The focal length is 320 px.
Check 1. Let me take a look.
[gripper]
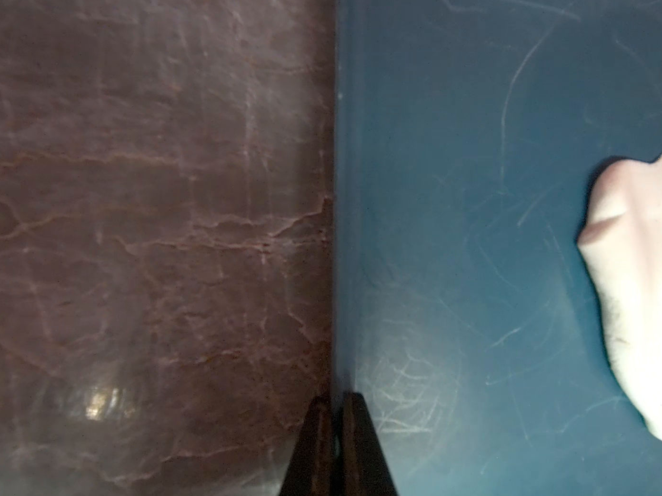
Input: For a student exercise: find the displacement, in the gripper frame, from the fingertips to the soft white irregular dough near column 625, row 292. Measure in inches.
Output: 3.8 to the right / 0.9 up / 1.0 forward
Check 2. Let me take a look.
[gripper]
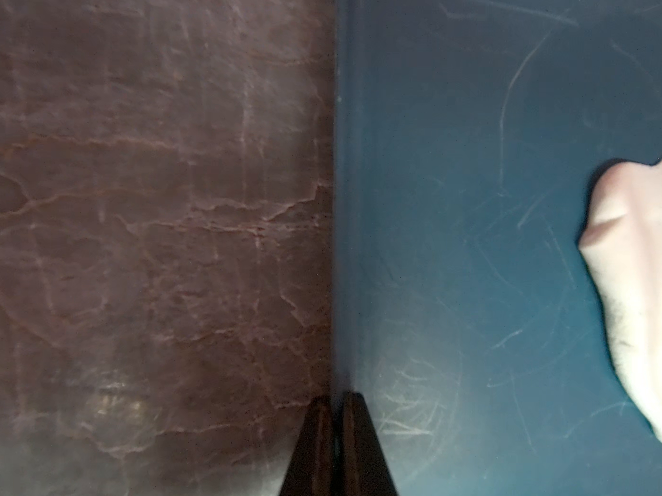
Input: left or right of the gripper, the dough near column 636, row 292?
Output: right
